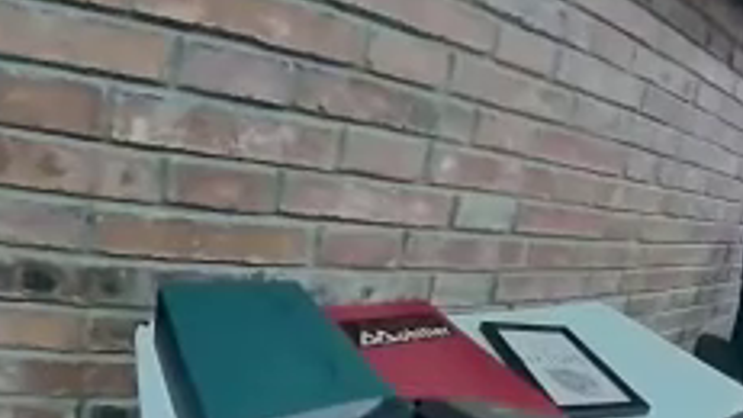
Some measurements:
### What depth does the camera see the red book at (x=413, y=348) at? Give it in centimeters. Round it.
That's 51 centimetres.

